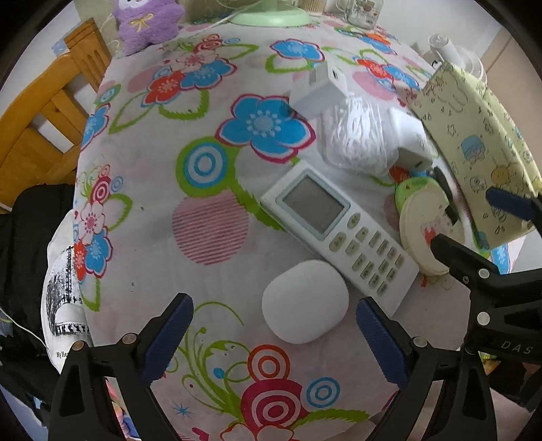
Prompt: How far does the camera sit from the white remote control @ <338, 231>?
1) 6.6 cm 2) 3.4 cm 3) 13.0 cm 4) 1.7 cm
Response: 3) 13.0 cm

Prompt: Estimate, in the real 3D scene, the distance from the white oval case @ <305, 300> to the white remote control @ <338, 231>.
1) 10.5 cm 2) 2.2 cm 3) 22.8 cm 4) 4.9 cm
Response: 4) 4.9 cm

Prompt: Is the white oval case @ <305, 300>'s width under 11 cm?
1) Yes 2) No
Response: 1) Yes

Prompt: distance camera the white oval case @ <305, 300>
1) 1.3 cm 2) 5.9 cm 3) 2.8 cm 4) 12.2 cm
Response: 4) 12.2 cm

